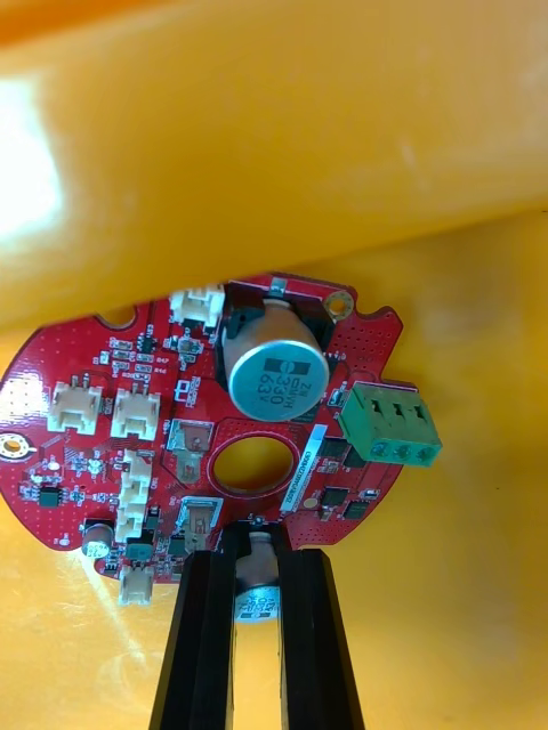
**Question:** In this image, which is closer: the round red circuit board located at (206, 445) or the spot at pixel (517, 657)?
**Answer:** the round red circuit board located at (206, 445)

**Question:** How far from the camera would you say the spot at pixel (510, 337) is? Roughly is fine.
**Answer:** 10 cm

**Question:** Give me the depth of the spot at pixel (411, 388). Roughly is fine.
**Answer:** 10 cm

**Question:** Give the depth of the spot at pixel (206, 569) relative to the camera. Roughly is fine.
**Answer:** 9 cm

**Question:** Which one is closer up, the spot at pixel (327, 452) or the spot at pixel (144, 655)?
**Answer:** the spot at pixel (327, 452)

